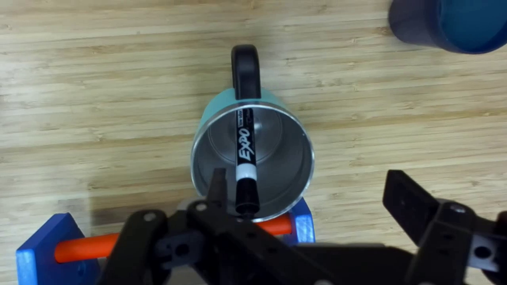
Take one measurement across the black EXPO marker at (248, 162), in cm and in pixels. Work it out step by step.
True span ≈ 1.5 cm
Edge pixels: (236, 164), (256, 162)
Span in the image = √((256 - 236)² + (164 - 162)²) = 20 px
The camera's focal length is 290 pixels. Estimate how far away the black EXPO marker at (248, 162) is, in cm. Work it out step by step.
Distance = focal length · true span / span in the image = 290 · 1.5 / 20 = 21.8 cm
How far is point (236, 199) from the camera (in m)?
0.217
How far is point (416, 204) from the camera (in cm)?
13.0
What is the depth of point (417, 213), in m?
0.130
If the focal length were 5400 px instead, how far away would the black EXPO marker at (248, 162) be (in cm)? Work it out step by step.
Distance = focal length · true span / span in the image = 5400 · 1.5 / 20 = 405.0 cm
